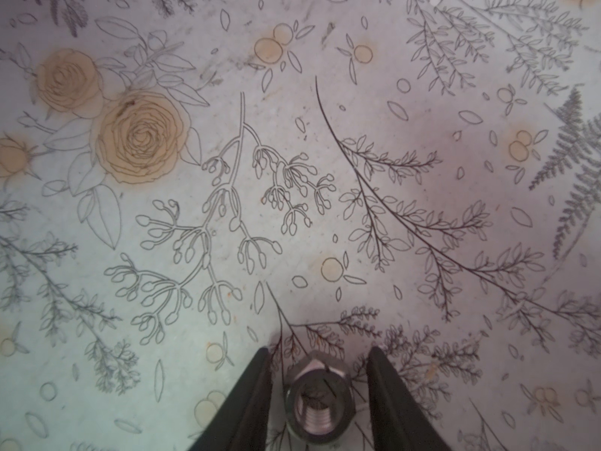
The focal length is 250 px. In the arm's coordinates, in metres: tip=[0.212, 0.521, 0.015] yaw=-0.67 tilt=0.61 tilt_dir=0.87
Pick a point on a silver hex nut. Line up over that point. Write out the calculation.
Silver hex nut: at (317, 398)
Where the gripper would land: (317, 365)
Error right in the picture ≈ 0.000 m
Error up in the picture ≈ -0.013 m
Picture right, in the arm's axes = (cos(yaw), sin(yaw)) = (cos(-0.67), sin(-0.67)) = (0.784, -0.621)
Picture up, in the arm's axes = (-sin(yaw), cos(yaw)) = (0.621, 0.784)
Move = error right × picture right + error up × picture up = 0.000 × (0.784, -0.621) + (-0.013) × (0.621, 0.784) = (-0.008, -0.010) m
Goal = tip + move = (0.212, 0.521) + (-0.008, -0.010) = (0.204, 0.511) m
Distance to move = √((-0.008)² + (-0.010)²) = 0.013 m
Already lined up (within 0.02 m)? 0.013 < 0.02, so yes
